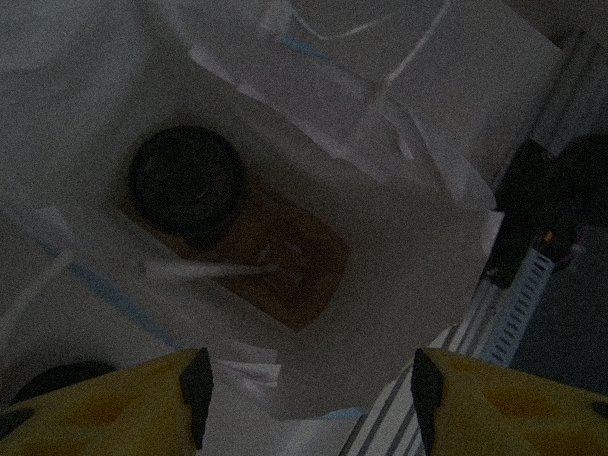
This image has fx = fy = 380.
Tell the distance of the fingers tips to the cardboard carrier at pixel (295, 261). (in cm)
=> 32 centimetres
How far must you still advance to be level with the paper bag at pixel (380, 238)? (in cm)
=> 20 centimetres
